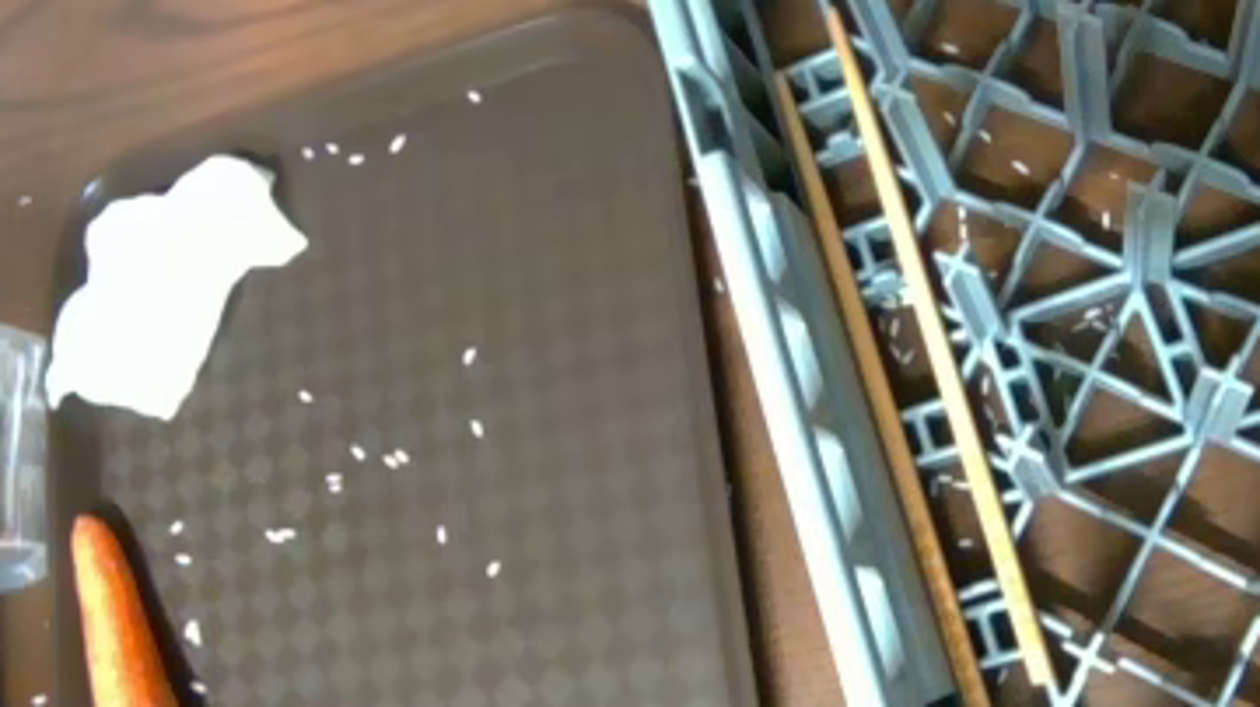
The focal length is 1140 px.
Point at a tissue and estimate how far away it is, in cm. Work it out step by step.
Position in the image: (176, 243)
Edge pixels: (74, 392), (251, 166)
Span in pixels = √((251 - 74)² + (392 - 166)²) = 287 px
True span ≈ 12.7 cm
Distance = focal length × true span / span in pixels = 1140 × 12.7 / 287 = 50.4 cm
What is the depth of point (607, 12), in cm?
45.2
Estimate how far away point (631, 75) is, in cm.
44.5
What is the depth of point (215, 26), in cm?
52.3
